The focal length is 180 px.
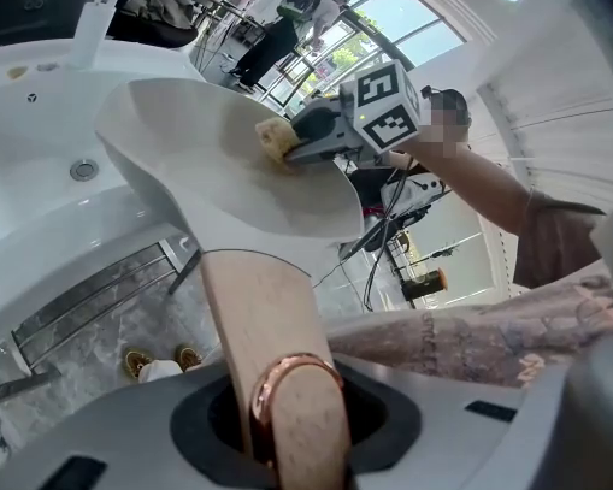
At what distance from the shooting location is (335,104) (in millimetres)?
235

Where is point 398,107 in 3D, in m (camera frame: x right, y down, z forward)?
(0.098, -0.147, 0.163)

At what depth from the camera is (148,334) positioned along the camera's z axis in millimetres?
594

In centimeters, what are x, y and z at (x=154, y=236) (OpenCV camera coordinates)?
(-16.8, -1.3, 16.6)

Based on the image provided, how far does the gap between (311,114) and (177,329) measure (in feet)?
3.25

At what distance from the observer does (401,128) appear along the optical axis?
7.33 inches

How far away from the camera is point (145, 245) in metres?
0.16

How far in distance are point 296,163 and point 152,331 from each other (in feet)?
3.04

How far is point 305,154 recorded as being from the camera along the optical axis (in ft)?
0.83

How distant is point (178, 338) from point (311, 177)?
93.4 centimetres

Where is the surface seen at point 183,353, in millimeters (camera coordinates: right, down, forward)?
(-579, 504, 658)

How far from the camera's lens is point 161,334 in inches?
25.25

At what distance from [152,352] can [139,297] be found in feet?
0.86

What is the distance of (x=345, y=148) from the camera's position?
0.24 metres

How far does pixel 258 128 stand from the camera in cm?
24.1

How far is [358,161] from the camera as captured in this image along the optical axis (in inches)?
10.01
